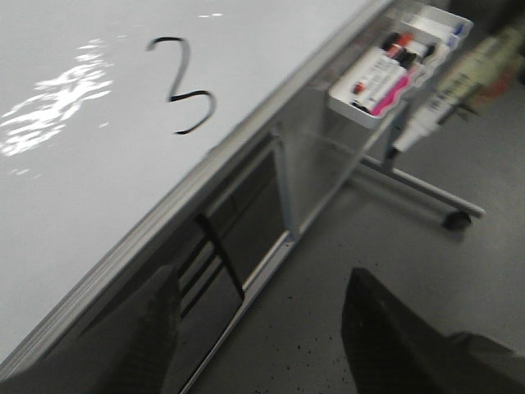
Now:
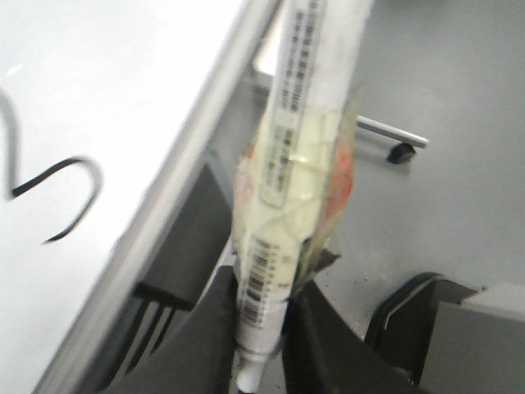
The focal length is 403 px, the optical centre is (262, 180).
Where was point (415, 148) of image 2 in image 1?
[471, 217]
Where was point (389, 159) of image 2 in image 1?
[443, 224]
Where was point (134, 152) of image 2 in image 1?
[234, 99]
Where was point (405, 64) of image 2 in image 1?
[472, 142]
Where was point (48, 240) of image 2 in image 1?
[177, 133]
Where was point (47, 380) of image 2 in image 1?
[158, 214]
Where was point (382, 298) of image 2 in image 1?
hidden
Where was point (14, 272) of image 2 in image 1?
[159, 142]
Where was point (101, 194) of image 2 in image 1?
[211, 117]
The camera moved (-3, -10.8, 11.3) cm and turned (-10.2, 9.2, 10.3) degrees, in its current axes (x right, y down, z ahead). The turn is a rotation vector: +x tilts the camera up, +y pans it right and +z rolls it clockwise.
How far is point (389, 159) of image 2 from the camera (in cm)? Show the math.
Match in image 1: (443, 224)
Lens distortion: small
Without the rotation = (443, 224) rotated by (10.2, -9.2, -10.3) degrees = (369, 126)
Parallax in y = 126 − 159 = -33 px
Pixels from centre = 126 − 180 = -54 px
Depth = (focal length × move down − pixels from centre × move ahead) / parallax = (403 × (-10.8) − (-54) × 11.3) / (-33) = (-4352.4 − (-610.2)) / (-33) = -3742.2 / (-33) = 113.4 cm
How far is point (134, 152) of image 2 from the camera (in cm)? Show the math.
Match in image 1: (234, 99)
Lens distortion: small
Without the rotation = (234, 99) rotated by (10.2, -9.2, -10.3) degrees = (142, 31)
Parallax in y = 31 − 152 = -121 px
Pixels from centre = 31 − 180 = -149 px
Depth = (focal length × move down − pixels from centre × move ahead) / parallax = (403 × (-10.8) − (-149) × 11.3) / (-121) = (-4352.4 − (-1683.7)) / (-121) = -2668.7 / (-121) = 22.1 cm
